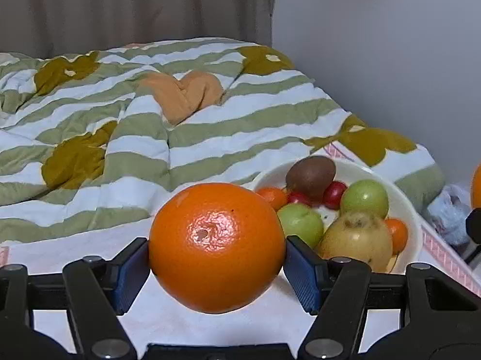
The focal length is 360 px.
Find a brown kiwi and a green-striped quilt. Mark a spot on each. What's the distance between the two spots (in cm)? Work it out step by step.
Brown kiwi: pixel (312, 173), depth ~ 39.4 cm
Green-striped quilt: pixel (29, 149), depth ~ 73.7 cm
Gap across the image ~ 52.9 cm
Depth gap = 73.7 - 39.4 = 34.3 cm
Total distance = sqrt(gap across the image**2 + depth gap**2) = sqrt(52.9**2 + 34.3**2) = 63.0 cm
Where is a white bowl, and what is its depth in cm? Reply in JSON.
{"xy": [347, 171], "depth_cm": 43.5}
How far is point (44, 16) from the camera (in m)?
1.17
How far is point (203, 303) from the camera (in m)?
0.13
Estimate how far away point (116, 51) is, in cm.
118.5
